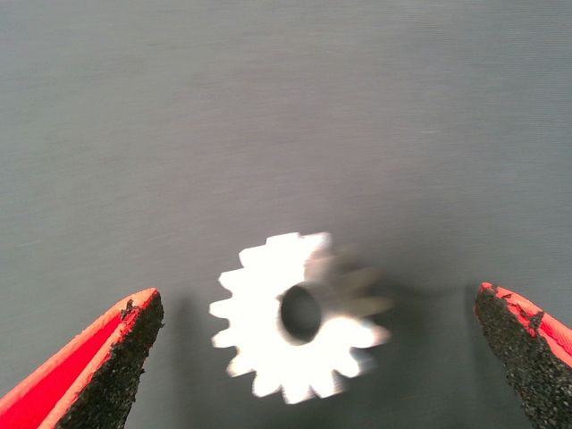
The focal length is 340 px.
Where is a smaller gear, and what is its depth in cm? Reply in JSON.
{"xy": [295, 310], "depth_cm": 10.6}
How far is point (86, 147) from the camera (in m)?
0.126
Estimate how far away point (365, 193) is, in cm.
11.5
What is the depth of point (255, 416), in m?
0.104
